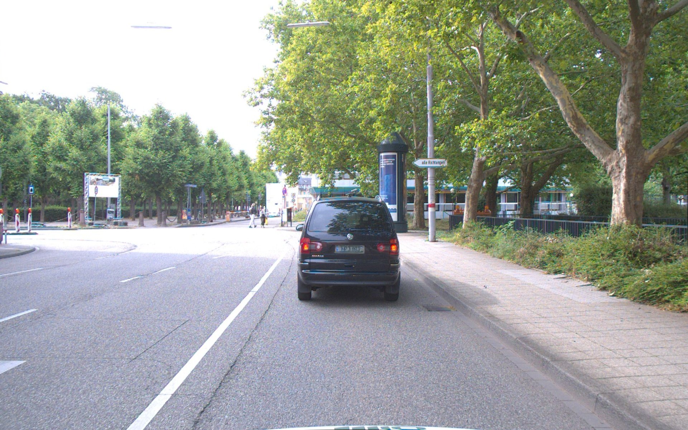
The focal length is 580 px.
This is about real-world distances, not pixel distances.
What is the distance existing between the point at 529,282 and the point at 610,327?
145 inches

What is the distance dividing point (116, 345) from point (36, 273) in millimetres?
8035

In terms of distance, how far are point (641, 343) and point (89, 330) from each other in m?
6.43

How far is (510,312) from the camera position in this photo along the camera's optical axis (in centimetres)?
808

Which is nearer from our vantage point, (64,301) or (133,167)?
(64,301)

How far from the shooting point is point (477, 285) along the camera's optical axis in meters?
10.7

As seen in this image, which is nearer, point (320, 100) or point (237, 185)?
point (320, 100)

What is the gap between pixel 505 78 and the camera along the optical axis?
19859mm

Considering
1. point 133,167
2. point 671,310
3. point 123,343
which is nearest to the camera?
point 123,343

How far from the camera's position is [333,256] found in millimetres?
8940

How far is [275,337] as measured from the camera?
7.10 metres

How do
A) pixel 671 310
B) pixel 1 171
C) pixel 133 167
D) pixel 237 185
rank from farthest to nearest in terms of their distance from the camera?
pixel 237 185 > pixel 133 167 > pixel 1 171 > pixel 671 310

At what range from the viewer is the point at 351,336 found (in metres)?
7.12

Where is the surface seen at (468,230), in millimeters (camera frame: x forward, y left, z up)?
(21465, -4398, -667)

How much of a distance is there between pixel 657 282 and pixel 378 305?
4.10 metres

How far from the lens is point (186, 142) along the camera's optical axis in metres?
55.7

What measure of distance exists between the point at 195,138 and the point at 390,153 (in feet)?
101

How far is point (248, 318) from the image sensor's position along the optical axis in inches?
326

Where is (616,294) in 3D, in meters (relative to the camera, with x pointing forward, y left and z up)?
(9.13, -4.22, -1.25)

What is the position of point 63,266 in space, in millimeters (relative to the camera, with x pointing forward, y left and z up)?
(14976, 7398, -1365)

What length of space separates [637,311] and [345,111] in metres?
24.4

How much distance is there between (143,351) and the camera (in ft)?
20.3
